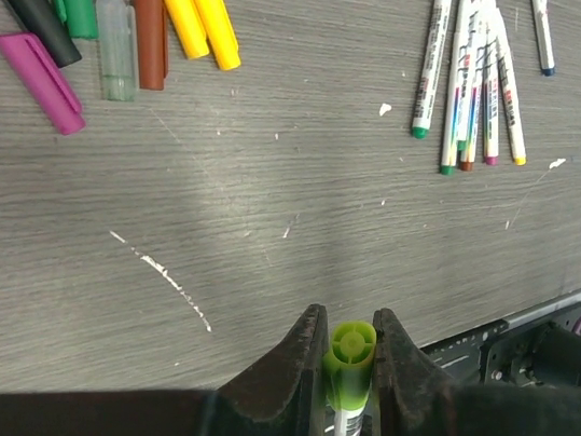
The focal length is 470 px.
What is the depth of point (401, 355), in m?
0.099
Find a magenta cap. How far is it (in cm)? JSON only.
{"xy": [22, 46], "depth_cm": 17.8}
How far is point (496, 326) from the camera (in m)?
0.459
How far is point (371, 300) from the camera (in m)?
0.346
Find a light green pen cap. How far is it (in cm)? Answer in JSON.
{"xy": [348, 356], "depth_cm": 11.7}
